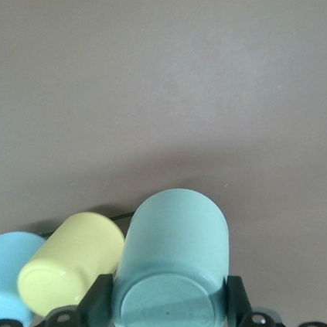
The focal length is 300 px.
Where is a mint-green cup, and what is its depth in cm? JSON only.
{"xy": [174, 280], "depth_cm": 13.5}
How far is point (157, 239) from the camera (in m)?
0.15
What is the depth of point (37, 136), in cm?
37.3
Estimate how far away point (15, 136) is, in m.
0.37
